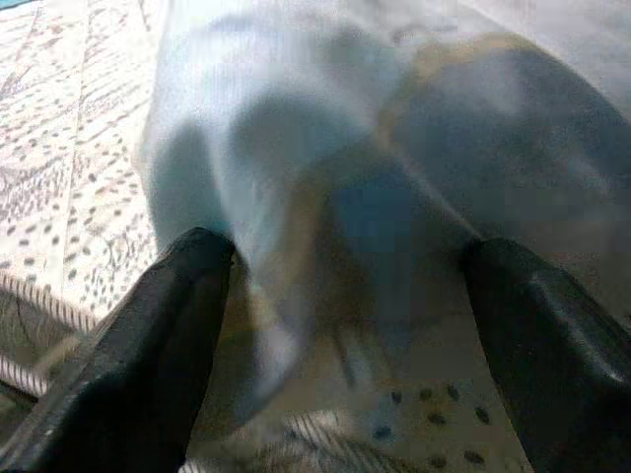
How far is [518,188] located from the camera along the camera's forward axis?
10.0cm

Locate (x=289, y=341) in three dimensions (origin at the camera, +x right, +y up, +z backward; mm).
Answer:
(-6, -25, -94)

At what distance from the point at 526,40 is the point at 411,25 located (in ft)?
0.125

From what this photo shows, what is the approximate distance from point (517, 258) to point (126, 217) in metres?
0.292

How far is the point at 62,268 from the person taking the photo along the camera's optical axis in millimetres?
275

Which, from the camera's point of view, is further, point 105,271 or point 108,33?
point 108,33

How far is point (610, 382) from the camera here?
56 mm

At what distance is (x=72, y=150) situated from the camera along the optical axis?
38.5 centimetres

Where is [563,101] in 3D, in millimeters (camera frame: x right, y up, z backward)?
(68, 35, -110)

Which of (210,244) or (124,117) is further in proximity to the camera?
(124,117)

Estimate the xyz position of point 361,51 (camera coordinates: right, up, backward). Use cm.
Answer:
(1.0, 3.8, -8.6)

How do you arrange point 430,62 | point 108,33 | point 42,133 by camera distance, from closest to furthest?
point 430,62 → point 42,133 → point 108,33

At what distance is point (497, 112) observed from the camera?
9.8cm

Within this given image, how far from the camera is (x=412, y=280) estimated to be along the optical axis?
10.0cm

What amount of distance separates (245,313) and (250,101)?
50 millimetres

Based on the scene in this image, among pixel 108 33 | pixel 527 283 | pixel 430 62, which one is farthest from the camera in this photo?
pixel 108 33

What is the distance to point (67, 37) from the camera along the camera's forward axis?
0.636 m

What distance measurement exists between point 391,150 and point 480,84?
0.034 metres

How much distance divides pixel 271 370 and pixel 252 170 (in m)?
0.054

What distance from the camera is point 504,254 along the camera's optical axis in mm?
88

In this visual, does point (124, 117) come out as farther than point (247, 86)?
Yes

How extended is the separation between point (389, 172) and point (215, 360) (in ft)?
0.198

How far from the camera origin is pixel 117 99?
46.4cm
